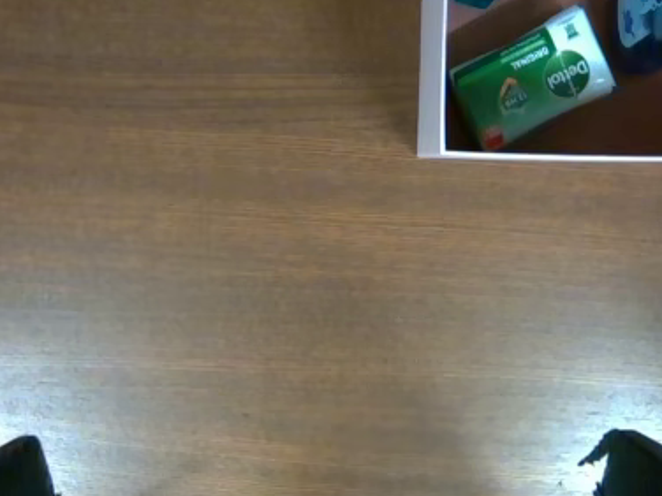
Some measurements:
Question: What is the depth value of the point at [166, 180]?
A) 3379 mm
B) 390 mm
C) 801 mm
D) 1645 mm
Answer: B

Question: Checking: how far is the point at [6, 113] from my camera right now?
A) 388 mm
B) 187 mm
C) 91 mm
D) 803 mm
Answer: A

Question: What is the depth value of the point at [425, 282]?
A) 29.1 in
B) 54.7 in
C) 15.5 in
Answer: C

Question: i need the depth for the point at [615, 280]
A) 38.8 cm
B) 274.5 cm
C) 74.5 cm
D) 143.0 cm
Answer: A

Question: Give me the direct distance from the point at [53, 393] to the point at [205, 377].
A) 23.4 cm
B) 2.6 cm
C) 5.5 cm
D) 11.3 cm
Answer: D

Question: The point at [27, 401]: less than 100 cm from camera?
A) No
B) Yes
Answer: B

